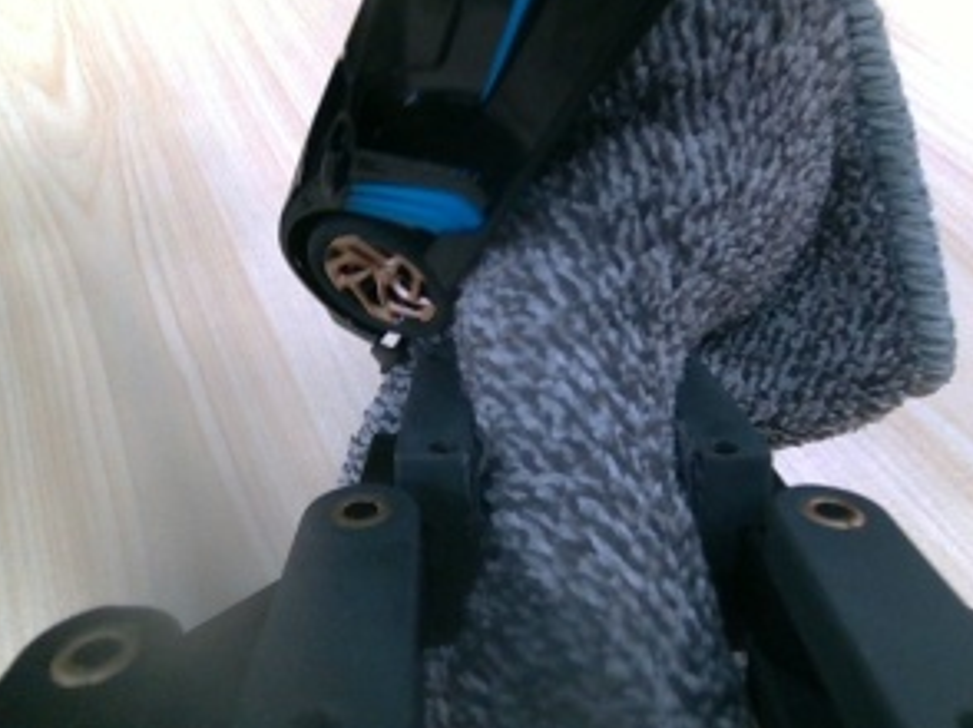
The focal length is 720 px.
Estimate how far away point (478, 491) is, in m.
0.074
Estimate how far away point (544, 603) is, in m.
0.069
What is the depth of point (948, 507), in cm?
14.6
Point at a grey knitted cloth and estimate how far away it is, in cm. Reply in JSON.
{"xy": [716, 233], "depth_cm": 8.2}
